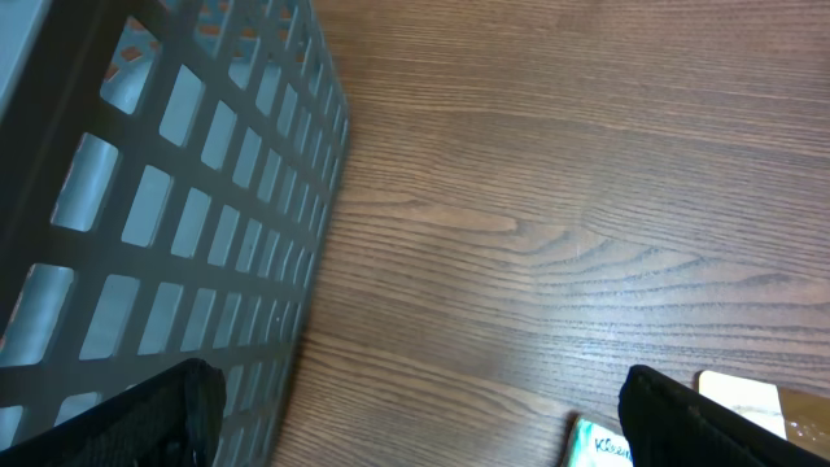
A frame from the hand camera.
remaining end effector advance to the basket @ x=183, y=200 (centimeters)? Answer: 8.1
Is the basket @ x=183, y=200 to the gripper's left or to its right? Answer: left
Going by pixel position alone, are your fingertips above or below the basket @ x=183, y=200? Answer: below
